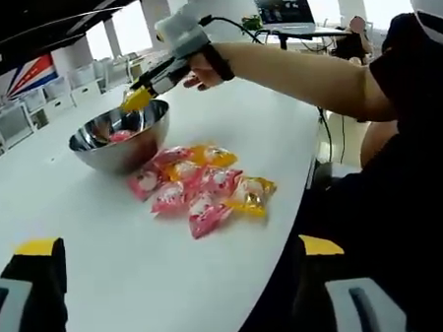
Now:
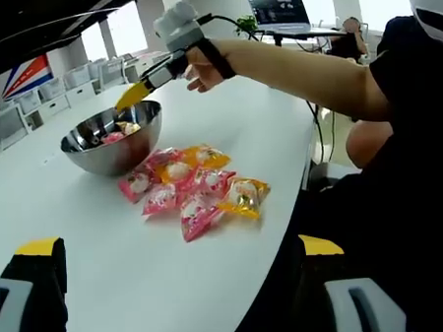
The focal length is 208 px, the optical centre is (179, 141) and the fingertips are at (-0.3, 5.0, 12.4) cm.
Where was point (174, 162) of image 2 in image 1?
[182, 160]
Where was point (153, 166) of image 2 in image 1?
[161, 164]
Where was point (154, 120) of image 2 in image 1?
[162, 119]
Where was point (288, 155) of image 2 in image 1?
[294, 154]
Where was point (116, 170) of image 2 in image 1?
[124, 169]
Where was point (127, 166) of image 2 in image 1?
[135, 164]
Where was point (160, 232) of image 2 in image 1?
[169, 230]
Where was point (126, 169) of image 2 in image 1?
[134, 168]
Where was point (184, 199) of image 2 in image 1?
[192, 197]
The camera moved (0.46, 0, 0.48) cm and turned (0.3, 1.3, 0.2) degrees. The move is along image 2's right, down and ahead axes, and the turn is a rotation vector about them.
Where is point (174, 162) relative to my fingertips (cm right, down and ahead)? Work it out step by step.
In image 1: (182, 160)
Lens distortion: small
Corrected for the turn = (182, 160) rotated by (-0.3, -1.3, -0.2) degrees = (177, 161)
Shift in x = 177 - 174 = 3 px, too small to triangulate
Depth by eye ≈ 33.0 cm
Right of the camera = (x - centre x) · depth / focal length = (174 - 179) · 33.0 / 208 = -0.8 cm
Down from the camera = (y - centre y) · depth / focal length = (162 - 141) · 33.0 / 208 = 3.3 cm
From the fingertips = (right, down, depth) - fingertips = (-0.8, 3.3, 33.0) - (-0.3, 5.0, 12.4) = (-0.5, -1.7, 20.6) cm
Would the fingertips close on that exact spot? no
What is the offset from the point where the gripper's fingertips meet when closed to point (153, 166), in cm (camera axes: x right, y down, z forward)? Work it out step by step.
In image 1: (161, 164)
Lens distortion: small
Corrected for the turn = (161, 164) rotated by (-0.3, -1.3, -0.2) degrees = (156, 165)
Shift in x = 156 - 153 = 3 px, too small to triangulate
Depth by eye ≈ 33.6 cm
Right of the camera ≈ -4.4 cm
Down from the camera ≈ 4.0 cm
From the fingertips = (right, down, depth) - fingertips = (-4.4, 4.0, 33.6) - (-0.3, 5.0, 12.4) = (-4.1, -1.0, 21.2) cm
Would the fingertips close on that exact spot? no
